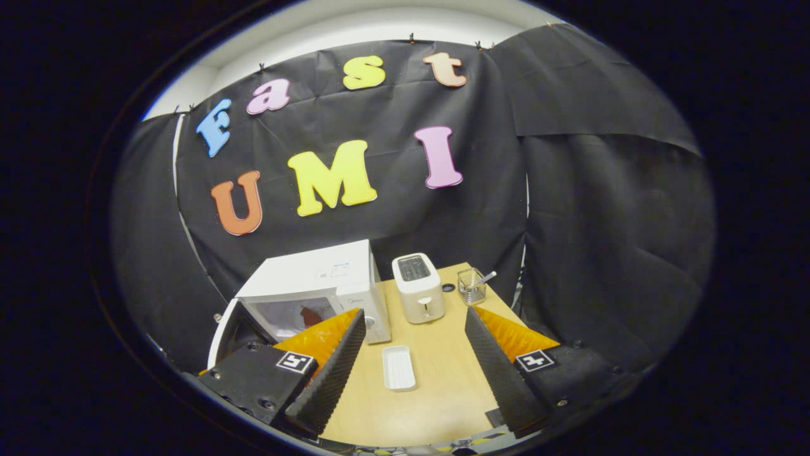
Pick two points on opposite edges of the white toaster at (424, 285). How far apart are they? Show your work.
Real size ≈ 11.7 cm
Edge pixels: (399, 293), (440, 281)
Size in the image = sqrt((440 - 399)^2 + (293 - 281)^2) = 43 px
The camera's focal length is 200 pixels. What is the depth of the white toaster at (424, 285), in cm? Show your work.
Distance from the camera = focal length * real size / size in the image = 200 * 11.7 / 43 = 54.4 cm
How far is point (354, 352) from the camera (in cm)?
10.4
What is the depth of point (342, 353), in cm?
8.6
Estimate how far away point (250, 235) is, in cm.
75.7
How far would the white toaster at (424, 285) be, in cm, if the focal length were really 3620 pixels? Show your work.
Distance from the camera = focal length * real size / size in the image = 3620 * 11.7 / 43 = 985.0 cm
